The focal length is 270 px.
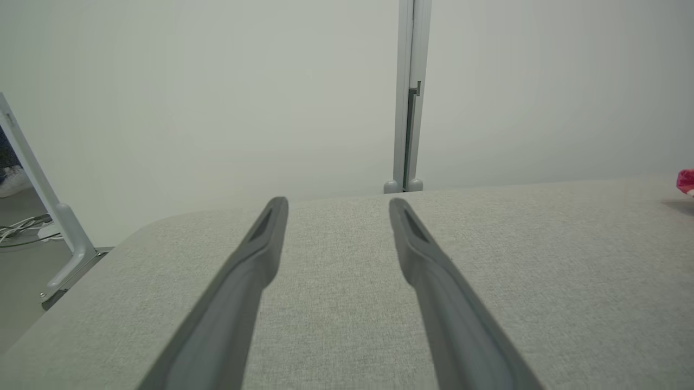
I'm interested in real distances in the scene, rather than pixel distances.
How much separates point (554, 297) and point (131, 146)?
3.043 ft

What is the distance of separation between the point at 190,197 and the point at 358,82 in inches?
23.03

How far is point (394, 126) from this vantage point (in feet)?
2.276

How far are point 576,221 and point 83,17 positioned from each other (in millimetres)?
1007

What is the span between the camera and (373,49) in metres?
0.608

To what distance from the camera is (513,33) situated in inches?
23.40

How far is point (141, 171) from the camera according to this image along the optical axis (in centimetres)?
74.0

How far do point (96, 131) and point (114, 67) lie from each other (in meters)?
0.190

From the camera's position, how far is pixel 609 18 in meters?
0.576

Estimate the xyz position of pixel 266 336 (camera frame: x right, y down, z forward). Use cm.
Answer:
(-6.7, 12.8, 22.2)

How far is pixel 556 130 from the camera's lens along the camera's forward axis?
27.55 inches

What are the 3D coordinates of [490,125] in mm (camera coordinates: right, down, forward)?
(380, -159, 695)

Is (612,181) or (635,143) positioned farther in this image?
(635,143)

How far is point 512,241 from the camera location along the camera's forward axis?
0.997 feet

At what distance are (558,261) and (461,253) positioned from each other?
0.318ft

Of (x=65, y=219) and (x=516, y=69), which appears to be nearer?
(x=516, y=69)

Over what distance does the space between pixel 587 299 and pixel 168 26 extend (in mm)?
840

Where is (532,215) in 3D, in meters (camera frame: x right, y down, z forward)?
(0.249, 0.040, 0.350)

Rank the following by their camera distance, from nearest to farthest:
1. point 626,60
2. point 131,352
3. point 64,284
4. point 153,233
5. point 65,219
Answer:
point 131,352
point 153,233
point 626,60
point 64,284
point 65,219

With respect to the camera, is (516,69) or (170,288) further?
(516,69)

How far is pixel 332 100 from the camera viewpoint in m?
0.659

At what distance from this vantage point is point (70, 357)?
21.7cm

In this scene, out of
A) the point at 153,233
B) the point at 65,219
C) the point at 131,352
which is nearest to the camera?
the point at 131,352
